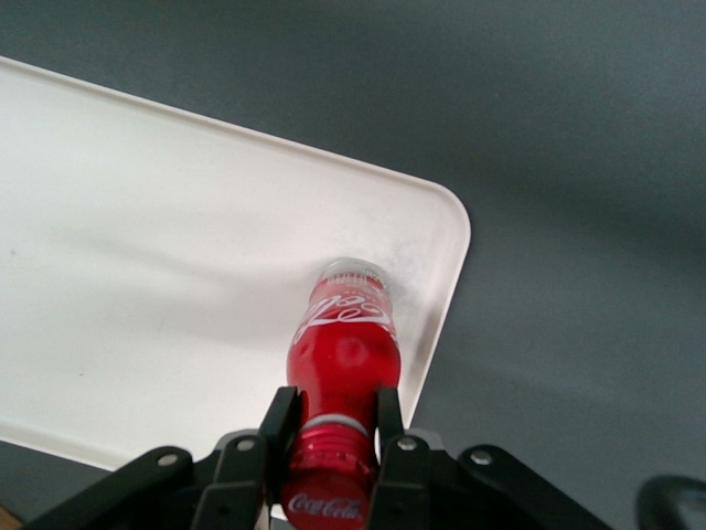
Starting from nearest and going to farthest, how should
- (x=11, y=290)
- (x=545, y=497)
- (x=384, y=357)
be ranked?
(x=545, y=497) → (x=384, y=357) → (x=11, y=290)

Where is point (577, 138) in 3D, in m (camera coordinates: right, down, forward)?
(0.148, -0.086, 0.285)

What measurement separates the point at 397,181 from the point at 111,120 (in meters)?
0.198

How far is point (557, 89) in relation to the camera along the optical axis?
0.922ft

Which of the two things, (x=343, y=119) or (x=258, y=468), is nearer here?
(x=258, y=468)

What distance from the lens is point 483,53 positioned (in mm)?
278

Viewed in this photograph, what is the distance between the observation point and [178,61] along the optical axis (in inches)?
11.02

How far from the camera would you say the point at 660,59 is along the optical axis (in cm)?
27.8

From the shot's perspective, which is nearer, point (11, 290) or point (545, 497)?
point (545, 497)

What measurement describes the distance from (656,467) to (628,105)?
26.6cm

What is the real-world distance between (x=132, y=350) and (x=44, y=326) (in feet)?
0.217

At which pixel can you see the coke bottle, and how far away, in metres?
(343, 353), 0.149 metres

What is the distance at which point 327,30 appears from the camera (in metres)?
0.277

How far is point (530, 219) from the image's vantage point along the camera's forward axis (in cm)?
29.3

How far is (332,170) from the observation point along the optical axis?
289mm

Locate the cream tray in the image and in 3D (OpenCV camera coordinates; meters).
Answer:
(167, 277), at (-0.135, 0.009, 0.300)

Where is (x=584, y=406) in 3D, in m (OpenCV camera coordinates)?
(0.167, 0.105, 0.312)

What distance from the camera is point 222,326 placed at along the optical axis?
12.01 inches

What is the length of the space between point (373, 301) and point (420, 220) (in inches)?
4.64
